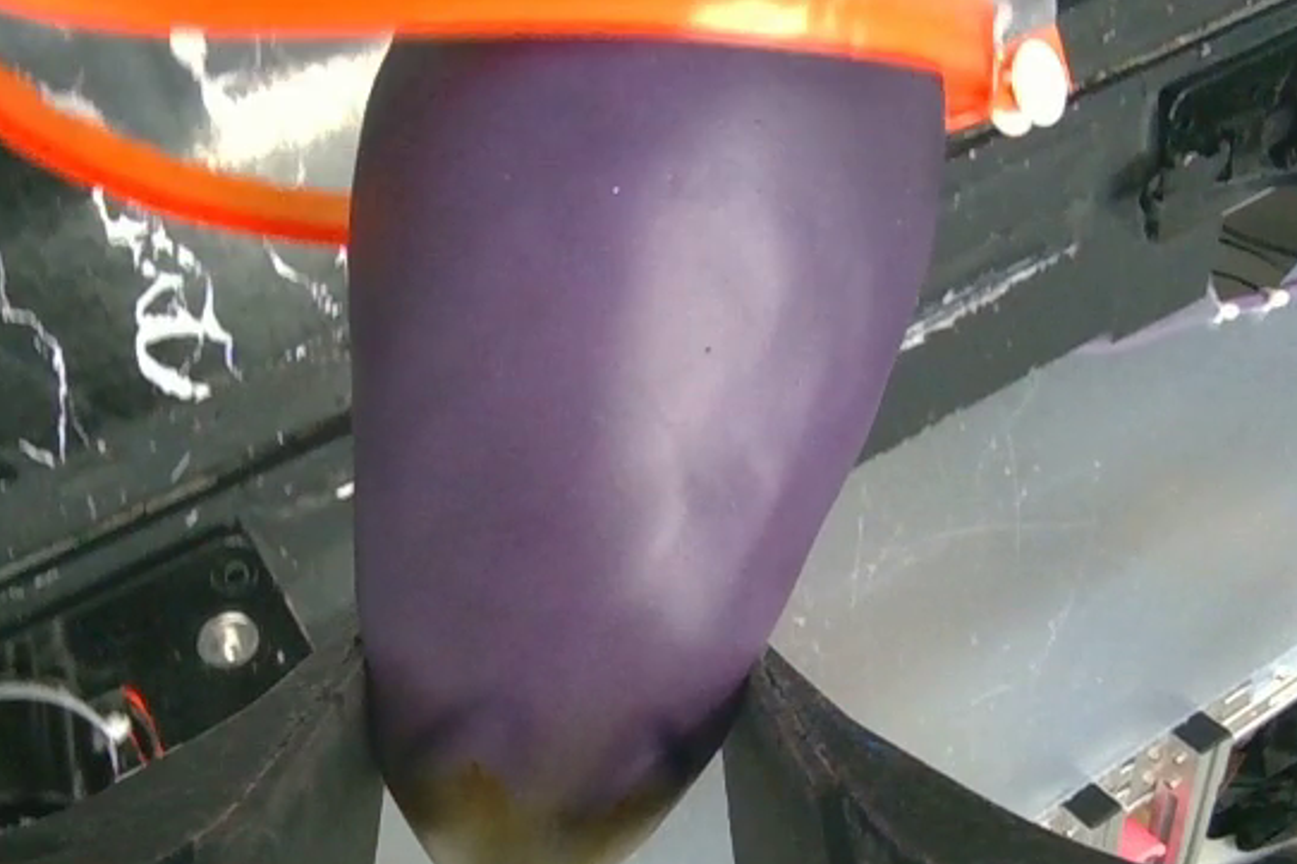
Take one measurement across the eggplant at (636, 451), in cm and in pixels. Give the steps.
Actual size ≈ 9.0 cm
Edges: (620, 860), (652, 44)
Size in the image = √((652 − 620)² + (860 − 44)²) = 817 px
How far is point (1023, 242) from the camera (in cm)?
43.9
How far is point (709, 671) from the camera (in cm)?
11.6
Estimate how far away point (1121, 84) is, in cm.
42.1
